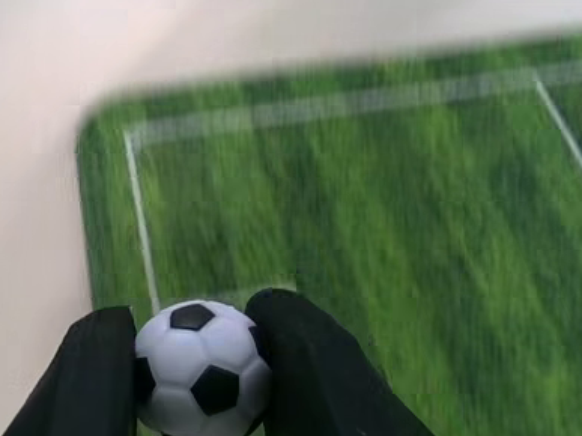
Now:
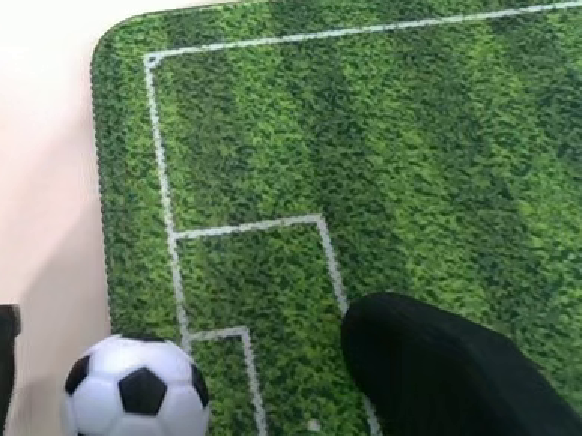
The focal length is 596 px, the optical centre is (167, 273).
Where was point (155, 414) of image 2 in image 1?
moved
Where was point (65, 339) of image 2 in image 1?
hidden
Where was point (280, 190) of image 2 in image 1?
[255, 263]
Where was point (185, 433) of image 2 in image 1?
moved
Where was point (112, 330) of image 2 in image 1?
hidden
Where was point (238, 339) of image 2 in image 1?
moved
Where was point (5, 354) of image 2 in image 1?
on the gripper
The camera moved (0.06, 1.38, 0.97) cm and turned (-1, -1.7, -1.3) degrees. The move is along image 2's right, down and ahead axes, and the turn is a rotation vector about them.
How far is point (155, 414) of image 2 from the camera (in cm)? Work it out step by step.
Same point in image 1: it moved, so can't triangulate
Estimated depth ≈ 8.6 cm
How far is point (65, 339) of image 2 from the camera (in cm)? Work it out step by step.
Same point in image 1: hidden, so can't triangulate
Estimated depth ≈ 11.6 cm
